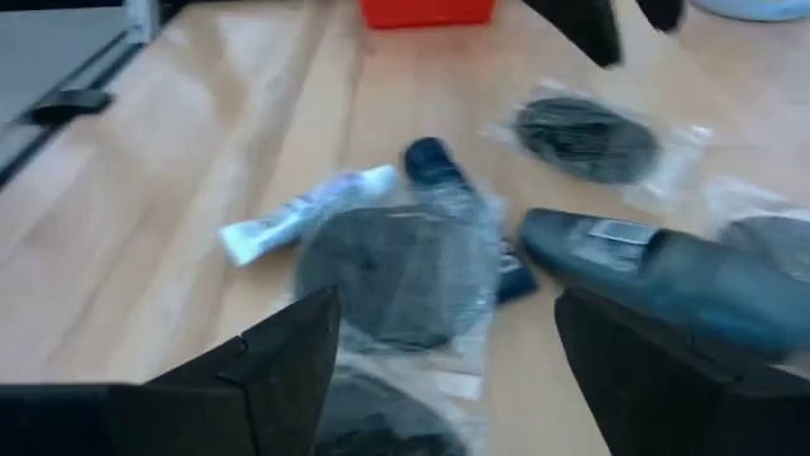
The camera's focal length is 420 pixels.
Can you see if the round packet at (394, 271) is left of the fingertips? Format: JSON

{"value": true}

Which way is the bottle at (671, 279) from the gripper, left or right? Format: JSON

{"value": "right"}

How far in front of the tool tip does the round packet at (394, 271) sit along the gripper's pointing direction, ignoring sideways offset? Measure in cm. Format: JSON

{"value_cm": 8.1}

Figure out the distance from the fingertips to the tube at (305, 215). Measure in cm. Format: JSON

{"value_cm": 13.0}

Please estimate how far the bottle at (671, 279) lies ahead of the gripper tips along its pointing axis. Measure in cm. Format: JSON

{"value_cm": 4.8}

